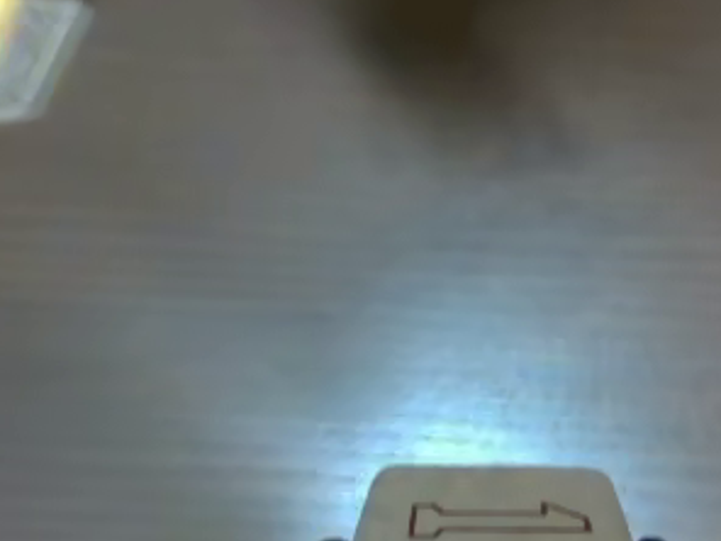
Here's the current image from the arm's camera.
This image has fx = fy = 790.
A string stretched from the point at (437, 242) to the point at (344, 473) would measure 6.3 centimetres.
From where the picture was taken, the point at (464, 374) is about 18.6 centimetres away.
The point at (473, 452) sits 19.1 centimetres from the camera.
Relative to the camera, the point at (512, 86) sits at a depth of 16.9 centimetres.
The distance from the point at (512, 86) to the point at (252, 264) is 7.0 centimetres.
